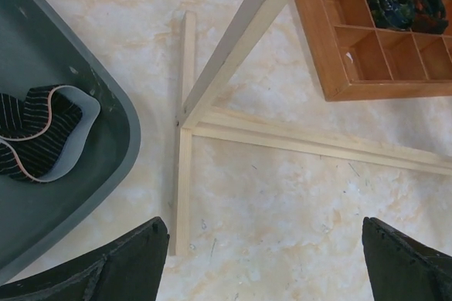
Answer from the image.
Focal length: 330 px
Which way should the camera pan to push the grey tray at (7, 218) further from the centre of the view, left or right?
right
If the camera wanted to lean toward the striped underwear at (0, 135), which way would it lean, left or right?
left
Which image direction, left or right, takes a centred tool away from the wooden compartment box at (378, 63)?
left
